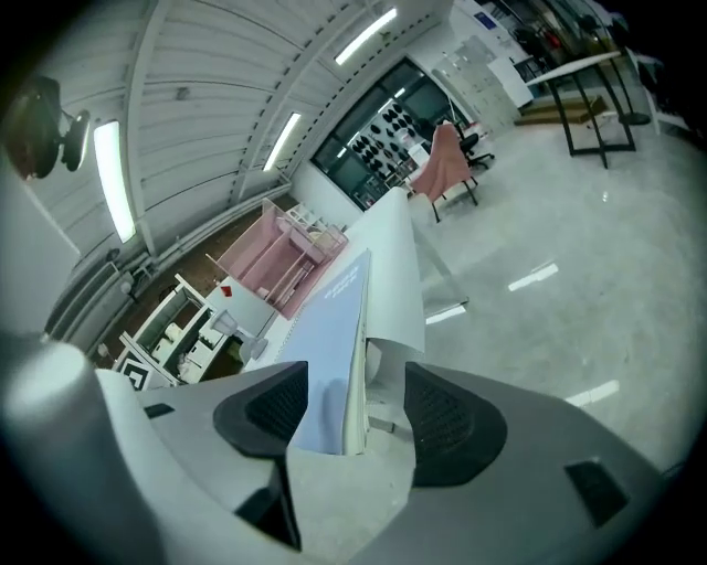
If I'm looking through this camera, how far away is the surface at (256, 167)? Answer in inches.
110 in from the camera.
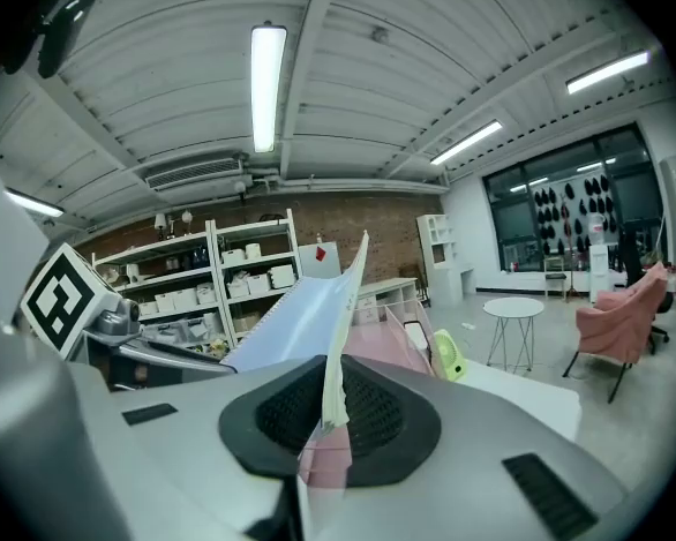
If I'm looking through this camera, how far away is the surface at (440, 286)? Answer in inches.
131 in from the camera.
